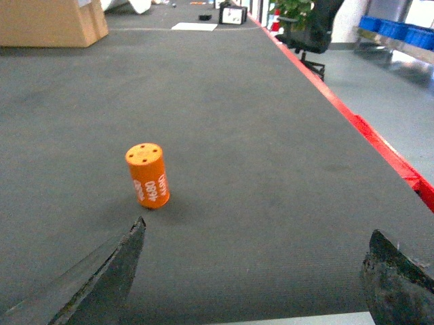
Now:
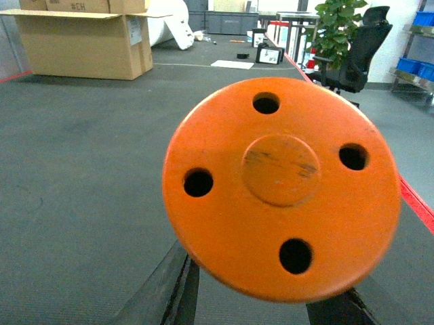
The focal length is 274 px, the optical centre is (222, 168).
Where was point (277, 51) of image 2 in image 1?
[240, 10]
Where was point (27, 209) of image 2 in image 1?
out of view
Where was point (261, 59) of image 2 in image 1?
[224, 20]
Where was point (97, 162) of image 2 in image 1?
[57, 133]
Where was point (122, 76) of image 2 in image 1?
[74, 43]
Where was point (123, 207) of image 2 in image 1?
[90, 175]
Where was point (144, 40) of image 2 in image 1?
[94, 2]
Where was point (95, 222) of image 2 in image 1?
[61, 192]
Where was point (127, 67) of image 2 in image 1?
[79, 33]
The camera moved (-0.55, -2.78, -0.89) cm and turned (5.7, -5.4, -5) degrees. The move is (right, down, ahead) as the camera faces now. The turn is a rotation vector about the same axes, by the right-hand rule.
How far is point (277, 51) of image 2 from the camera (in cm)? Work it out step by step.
In image 1: (240, 10)
Lens distortion: small
With the camera's turn undone = (240, 10) rotated by (-5.7, 5.4, 5) degrees = (277, 46)
Disparity in y = 46 − 51 = -5 px, too small to triangulate
Estimated depth ≈ 148.0 cm
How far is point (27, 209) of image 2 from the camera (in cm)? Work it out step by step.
In image 1: out of view, so can't triangulate
Estimated depth ≈ 44.7 cm
